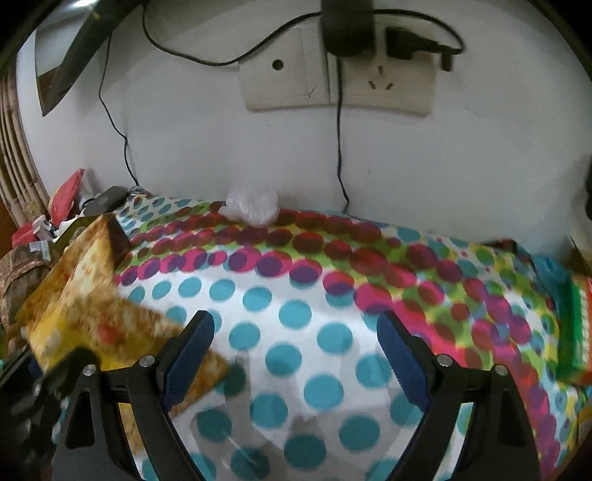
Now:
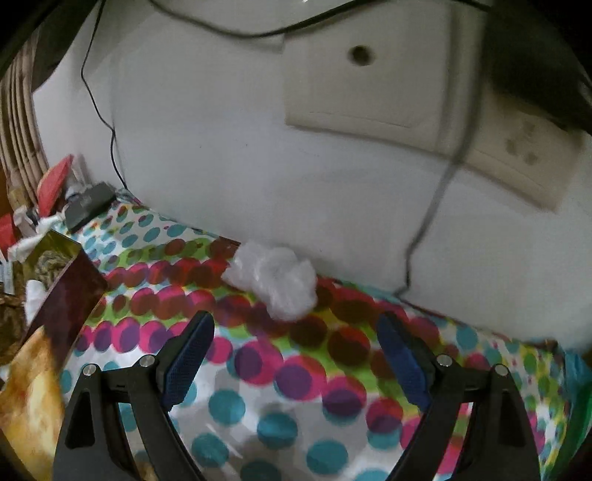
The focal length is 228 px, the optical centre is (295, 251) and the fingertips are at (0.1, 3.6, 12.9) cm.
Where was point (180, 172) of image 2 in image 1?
[183, 156]
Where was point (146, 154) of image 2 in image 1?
[156, 150]
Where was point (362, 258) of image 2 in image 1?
[311, 187]
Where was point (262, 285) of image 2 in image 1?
[244, 209]
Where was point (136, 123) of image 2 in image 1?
[147, 127]
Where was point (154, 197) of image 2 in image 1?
[163, 183]
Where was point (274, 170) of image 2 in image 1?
[245, 139]
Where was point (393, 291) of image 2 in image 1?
[341, 210]
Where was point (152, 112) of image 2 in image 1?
[160, 117]
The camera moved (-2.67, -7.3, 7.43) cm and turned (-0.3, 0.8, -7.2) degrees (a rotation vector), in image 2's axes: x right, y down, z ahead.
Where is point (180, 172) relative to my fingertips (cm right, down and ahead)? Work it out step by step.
Match in image 1: (183, 156)
Lens distortion: too large to triangulate
Depth by eye ≈ 19.6 cm
Right of the camera ≈ -11.4 cm
Down from the camera ≈ -7.9 cm
Offset = (right, down, depth) - fingertips = (-11.4, -7.9, 19.6) - (0.1, 3.6, 12.9) = (-11.5, -11.5, 6.7) cm
Is that point where the fingertips would close? no
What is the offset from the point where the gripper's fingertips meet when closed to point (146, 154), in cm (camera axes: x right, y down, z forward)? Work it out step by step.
Match in image 1: (156, 150)
Lens distortion: too large to triangulate
Depth by eye ≈ 20.5 cm
Right of the camera ≈ -17.1 cm
Down from the camera ≈ -11.1 cm
Offset = (right, down, depth) - fingertips = (-17.1, -11.1, 20.5) - (0.1, 3.6, 12.9) = (-17.2, -14.7, 7.6) cm
Is that point where the fingertips would close? no
